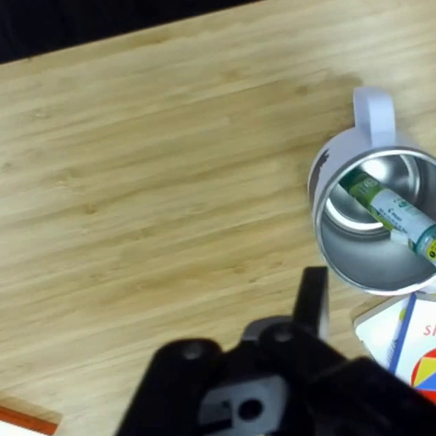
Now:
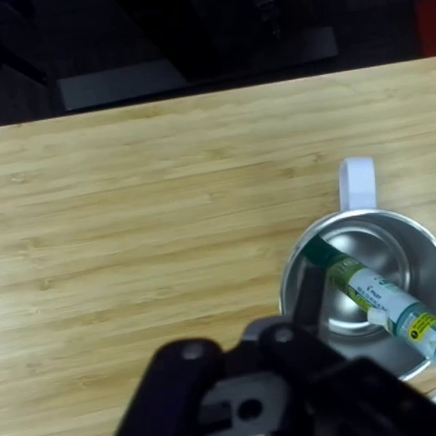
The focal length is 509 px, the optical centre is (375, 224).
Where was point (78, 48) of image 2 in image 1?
out of view
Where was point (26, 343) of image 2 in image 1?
[86, 259]
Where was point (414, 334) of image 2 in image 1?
[432, 254]
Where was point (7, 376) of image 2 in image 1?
[77, 286]
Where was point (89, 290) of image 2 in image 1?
[132, 211]
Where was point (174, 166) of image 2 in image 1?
[191, 91]
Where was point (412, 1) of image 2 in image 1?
out of view
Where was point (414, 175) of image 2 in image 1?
[422, 84]
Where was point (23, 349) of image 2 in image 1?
[85, 264]
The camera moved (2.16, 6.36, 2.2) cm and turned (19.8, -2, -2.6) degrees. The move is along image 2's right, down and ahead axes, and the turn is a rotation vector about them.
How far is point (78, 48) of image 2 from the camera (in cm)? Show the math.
Match in image 1: out of view, so can't triangulate
Depth by eye ~ 114.0 cm
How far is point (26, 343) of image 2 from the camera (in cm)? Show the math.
Match in image 1: (86, 259)
Lens distortion: small
Without the rotation = (86, 259) rotated by (-19.8, 2, 2.6) degrees = (81, 431)
Parallax in y = 431 - 343 = 88 px
Pixels from centre = 431 - 224 = 207 px
Depth = (focal length * move down - pixels from centre * move ahead) / parallax = (509 * 6.36 - 207 * 2.2) / 88 = (3237.24 - 455.4) / 88 = 2781.84 / 88 = 31.6 cm
